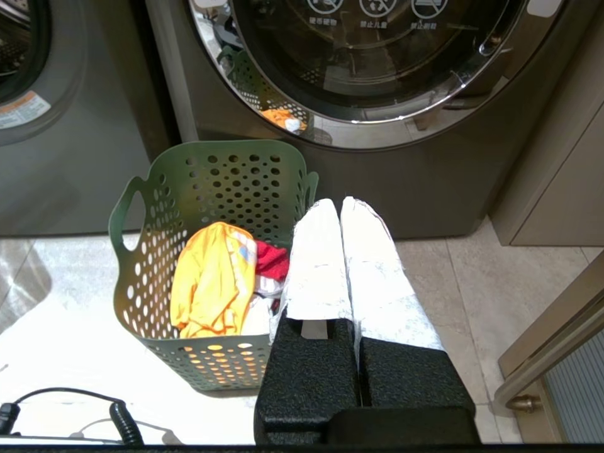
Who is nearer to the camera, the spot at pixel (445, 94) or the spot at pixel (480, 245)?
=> the spot at pixel (445, 94)
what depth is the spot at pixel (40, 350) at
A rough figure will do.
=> 78 centimeters
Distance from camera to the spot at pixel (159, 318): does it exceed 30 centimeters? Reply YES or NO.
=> YES
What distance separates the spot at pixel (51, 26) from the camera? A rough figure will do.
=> 62 centimeters
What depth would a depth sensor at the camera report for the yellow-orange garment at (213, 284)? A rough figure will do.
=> 73 centimeters
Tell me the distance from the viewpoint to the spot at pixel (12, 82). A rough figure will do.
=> 68 centimeters
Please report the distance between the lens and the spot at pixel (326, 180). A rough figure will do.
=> 79 centimeters
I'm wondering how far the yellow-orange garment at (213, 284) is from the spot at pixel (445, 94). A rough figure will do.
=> 50 centimeters
